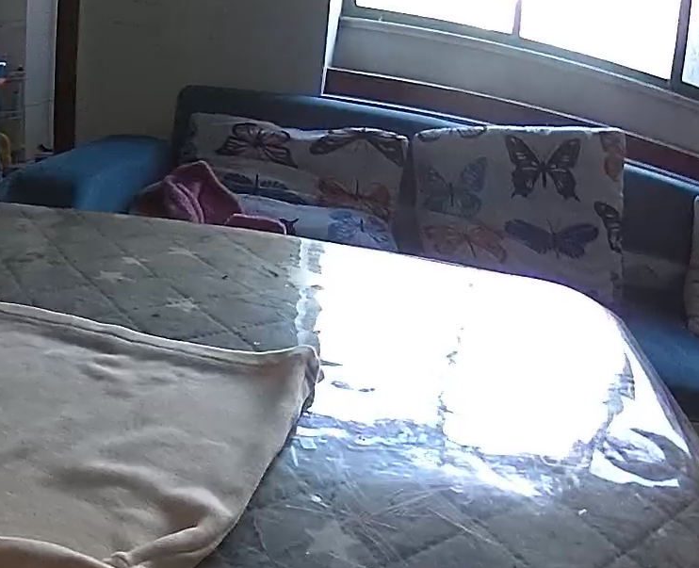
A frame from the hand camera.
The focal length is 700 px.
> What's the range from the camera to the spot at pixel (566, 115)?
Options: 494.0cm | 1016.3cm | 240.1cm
240.1cm
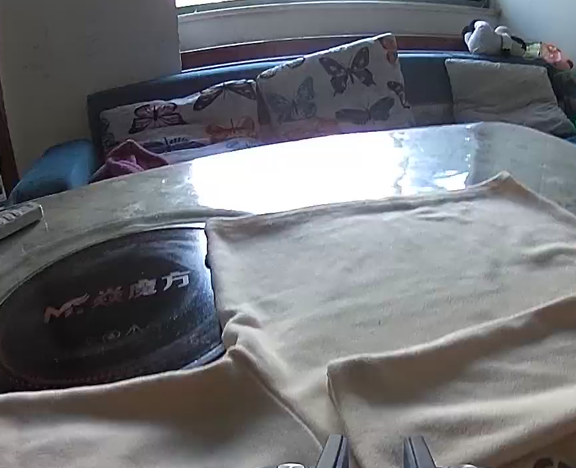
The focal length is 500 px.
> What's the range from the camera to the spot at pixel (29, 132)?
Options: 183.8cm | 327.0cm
183.8cm
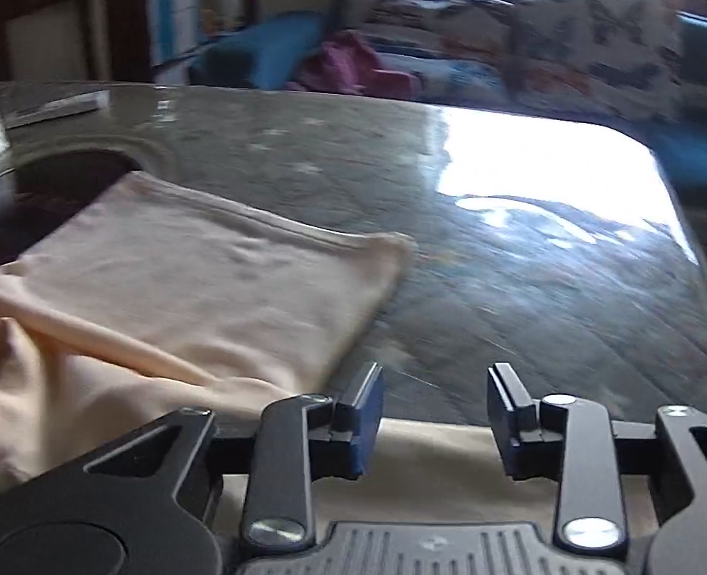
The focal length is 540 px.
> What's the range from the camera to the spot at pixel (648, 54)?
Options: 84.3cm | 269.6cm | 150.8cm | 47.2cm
150.8cm
